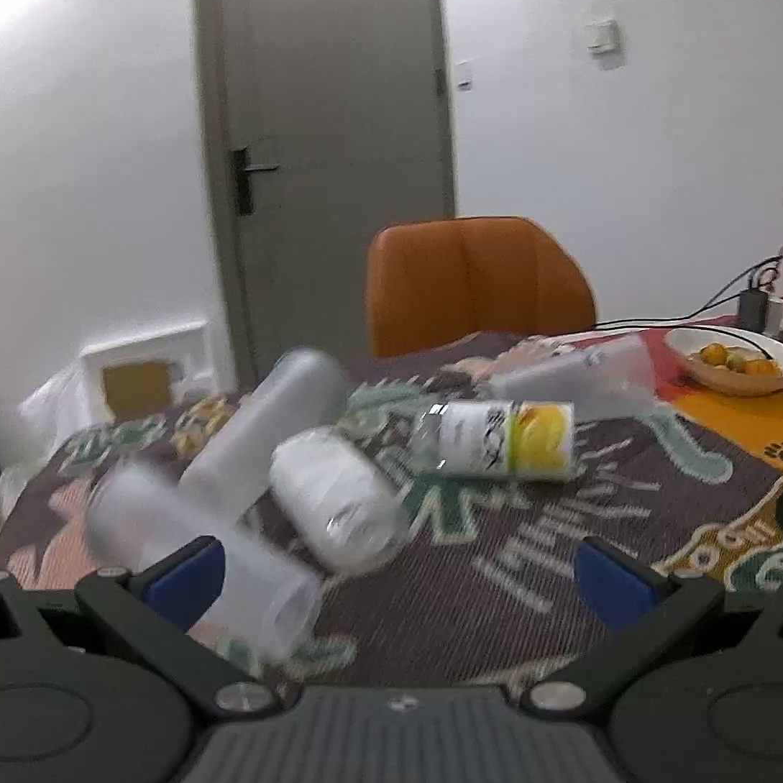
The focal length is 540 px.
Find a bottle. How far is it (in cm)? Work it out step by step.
Location: (461, 437)
Endpoints: (491, 477), (493, 400)
Apparent size = √((493 − 491)² + (477 − 400)²) = 77 px
Real size ≈ 6.0 cm
Distance from the camera = focal length × real size ÷ apparent size = 540 × 6.0 ÷ 77 = 42.1 cm
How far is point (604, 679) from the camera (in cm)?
6.2
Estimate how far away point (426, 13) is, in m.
1.552
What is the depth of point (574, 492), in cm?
40.9
